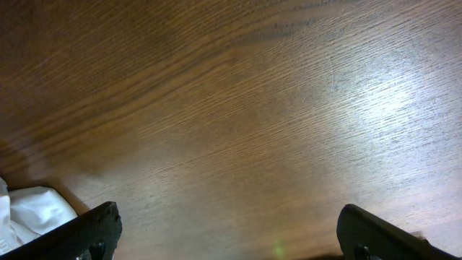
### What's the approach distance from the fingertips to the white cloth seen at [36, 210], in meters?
0.137 meters.

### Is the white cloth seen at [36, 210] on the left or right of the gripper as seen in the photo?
Left.

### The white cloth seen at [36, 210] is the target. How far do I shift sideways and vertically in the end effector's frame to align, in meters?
Left 0.230 meters, down 0.131 meters.

